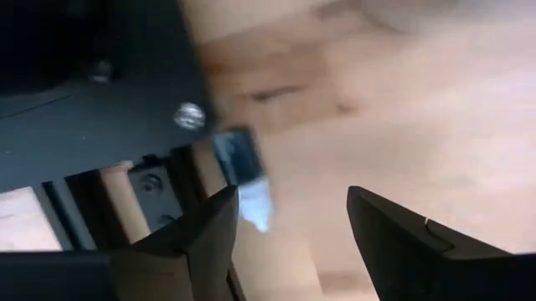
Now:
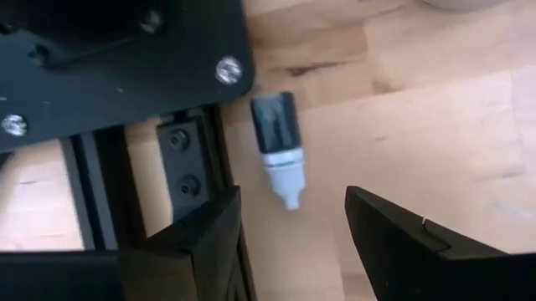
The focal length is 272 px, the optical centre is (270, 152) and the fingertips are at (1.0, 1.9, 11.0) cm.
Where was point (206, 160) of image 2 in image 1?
[181, 201]
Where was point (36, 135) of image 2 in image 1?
[1, 184]
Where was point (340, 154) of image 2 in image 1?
[305, 176]
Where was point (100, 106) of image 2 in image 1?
[66, 156]
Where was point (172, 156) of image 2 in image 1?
[147, 200]
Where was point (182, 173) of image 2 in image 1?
[159, 214]
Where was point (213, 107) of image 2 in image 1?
[181, 147]
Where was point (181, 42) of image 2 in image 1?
[136, 88]
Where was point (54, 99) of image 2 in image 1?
[14, 149]
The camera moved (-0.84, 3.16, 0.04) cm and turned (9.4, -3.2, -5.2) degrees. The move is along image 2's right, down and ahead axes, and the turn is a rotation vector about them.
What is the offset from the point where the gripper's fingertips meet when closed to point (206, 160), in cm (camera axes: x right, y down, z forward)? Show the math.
In image 1: (181, 201)
Lens distortion: small
Without the rotation = (181, 201) rotated by (-9.4, 3.2, 5.2) degrees = (188, 240)
Shift in y = 240 - 160 = 80 px
Pixels from centre = 240 - 152 = 88 px
Depth = (focal length * move down - pixels from centre * move ahead) / shift = (272 * 3.16 - 88 * 0.04) / 80 = (859.52 - 3.52) / 80 = 856 / 80 = 10.7 cm
Right of the camera = (x - centre x) * depth / focal length = (206 - 270) * 10.7 / 272 = -2.5 cm
Down from the camera = (y - centre y) * depth / focal length = (160 - 152) * 10.7 / 272 = 0.3 cm
From the fingertips = (right, down, depth) - fingertips = (-2.5, 0.3, 10.7) - (1.0, 1.9, 11.0) = (-3.5, -1.6, -0.3) cm
Between the fingers? maybe
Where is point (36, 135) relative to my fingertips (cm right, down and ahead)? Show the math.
In image 1: (1, 184)
Lens distortion: small
Without the rotation = (1, 184) rotated by (-9.4, 3.2, 5.2) degrees = (20, 204)
Shift in y = 204 - 135 = 69 px
Pixels from centre = 204 - 152 = 52 px
Depth = (focal length * move down - pixels from centre * move ahead) / shift = (272 * 3.16 - 52 * 0.04) / 69 = (859.52 - 2.08) / 69 = 857.44 / 69 = 12.4 cm
Right of the camera = (x - centre x) * depth / focal length = (36 - 270) * 12.4 / 272 = -10.7 cm
Down from the camera = (y - centre y) * depth / focal length = (135 - 152) * 12.4 / 272 = -0.8 cm
From the fingertips = (right, down, depth) - fingertips = (-10.7, -0.8, 12.4) - (1.0, 1.9, 11.0) = (-11.7, -2.7, 1.4) cm
Between the fingers? no
